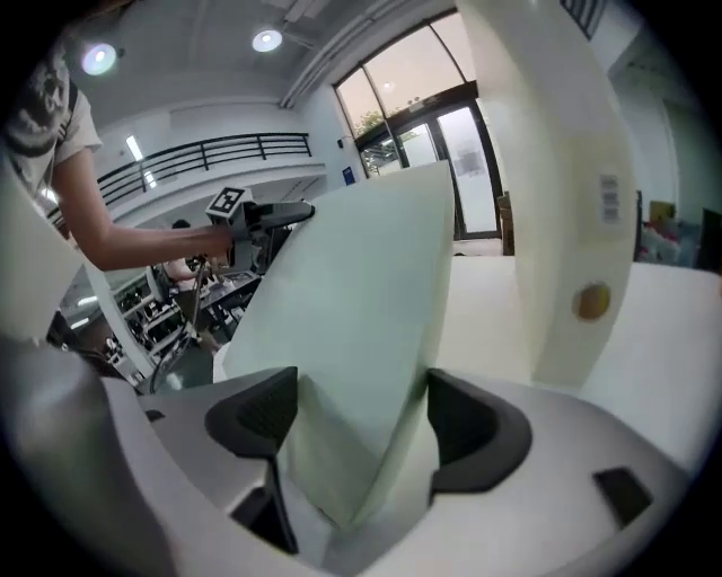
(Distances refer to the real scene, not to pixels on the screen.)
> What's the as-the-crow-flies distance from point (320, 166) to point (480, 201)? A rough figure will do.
Approximately 3.8m.
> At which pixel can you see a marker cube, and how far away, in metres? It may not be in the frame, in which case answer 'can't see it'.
(227, 204), 0.2m
